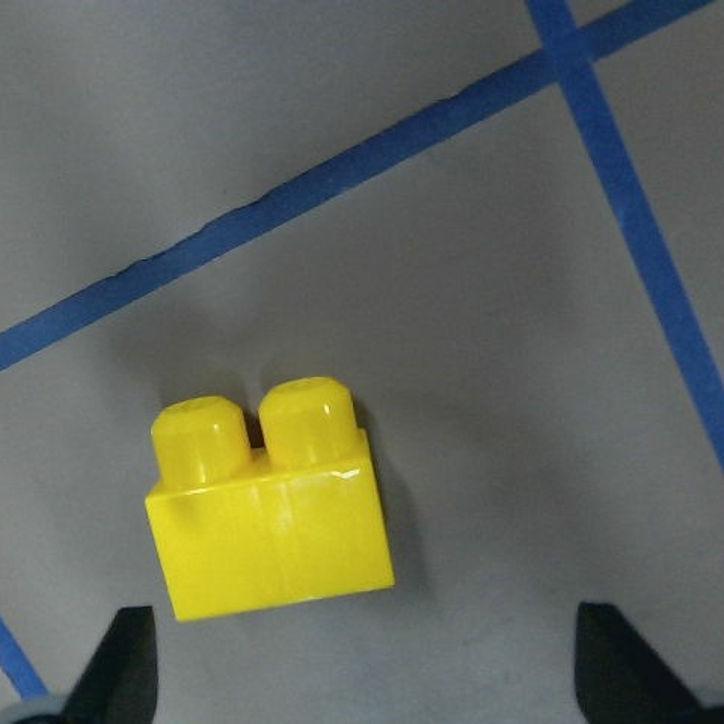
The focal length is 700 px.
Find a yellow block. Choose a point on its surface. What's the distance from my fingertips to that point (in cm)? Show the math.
Where the fingertips would meet: at (369, 615), depth ≈ 16.0 cm
Yellow block: at (269, 527), depth ≈ 18.4 cm
Ahead = object depth − fingertip depth = 18.4 − 16.0 = 2.4 cm
Right of the fingertips ≈ -2.4 cm
Down from the fingertips ≈ -1.5 cm
Straight-line distance = √(ahead² + right² + down²) = √(2.4² + (-2.4)² + (-1.5)²) = 3.7 cm
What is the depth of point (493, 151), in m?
0.194
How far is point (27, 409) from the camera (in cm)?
21.3
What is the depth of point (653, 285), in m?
0.201
